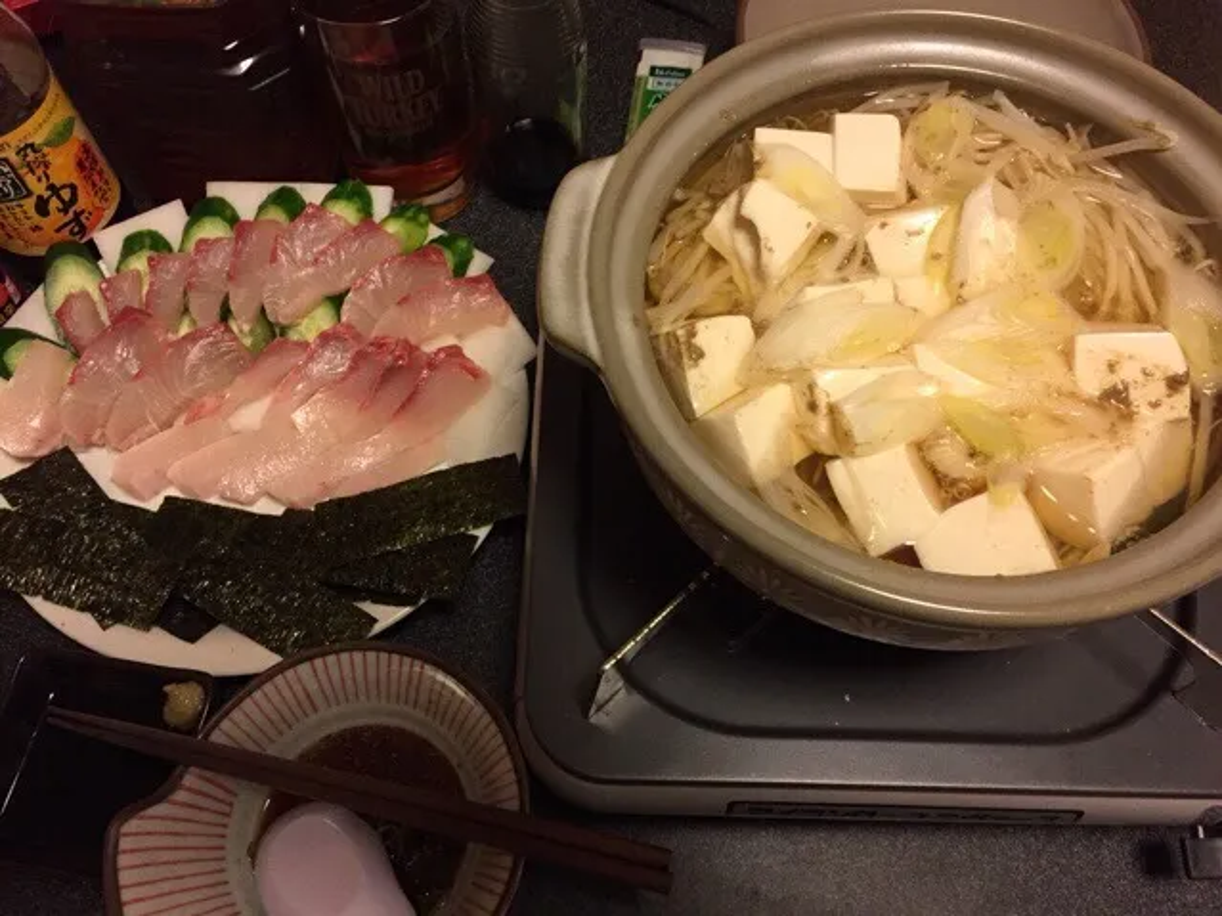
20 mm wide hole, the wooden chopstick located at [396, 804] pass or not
yes
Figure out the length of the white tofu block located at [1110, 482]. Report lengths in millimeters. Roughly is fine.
50 mm
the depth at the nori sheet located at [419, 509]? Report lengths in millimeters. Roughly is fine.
580 mm
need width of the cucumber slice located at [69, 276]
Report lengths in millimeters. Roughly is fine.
24 mm
